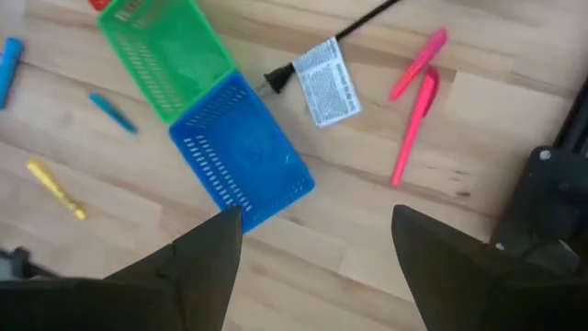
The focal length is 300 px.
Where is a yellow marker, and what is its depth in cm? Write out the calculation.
Position in the image: (41, 175)
Edge pixels: (28, 161), (85, 218)
Size in pixels = √((85 - 28)² + (218 - 161)²) = 81 px
Real size ≈ 13.2 cm
Distance = focal length · real size / size in pixels = 300 · 13.2 / 81 = 48.9 cm
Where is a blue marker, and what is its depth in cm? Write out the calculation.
Position in the image: (101, 101)
Edge pixels: (90, 93), (136, 133)
Size in pixels = √((136 - 90)² + (133 - 93)²) = 61 px
Real size ≈ 8.9 cm
Distance = focal length · real size / size in pixels = 300 · 8.9 / 61 = 43.8 cm
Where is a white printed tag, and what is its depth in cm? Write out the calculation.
Position in the image: (322, 69)
Edge pixels: (313, 48), (339, 120)
Size in pixels = √((339 - 313)² + (120 - 48)²) = 77 px
Real size ≈ 8.9 cm
Distance = focal length · real size / size in pixels = 300 · 8.9 / 77 = 34.7 cm
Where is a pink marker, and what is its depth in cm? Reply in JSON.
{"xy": [437, 39], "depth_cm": 31.9}
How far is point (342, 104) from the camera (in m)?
0.353
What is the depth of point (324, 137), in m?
0.367
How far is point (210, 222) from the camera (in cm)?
8.7
